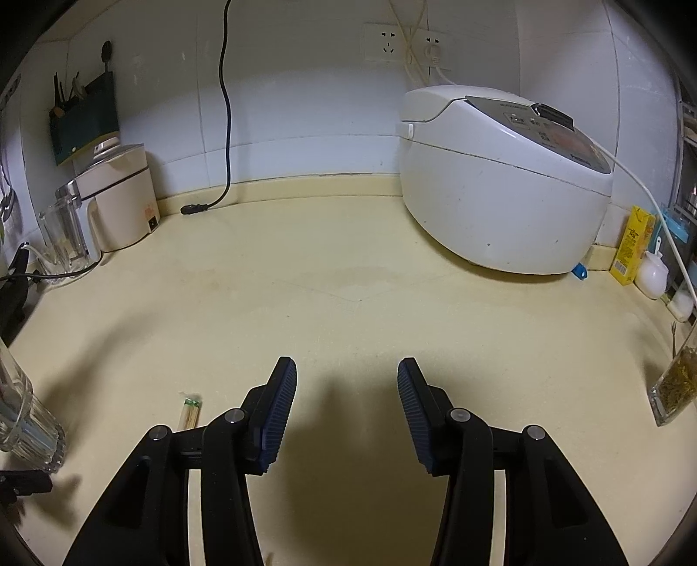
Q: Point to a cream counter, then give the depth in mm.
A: x=349, y=288, 267 mm
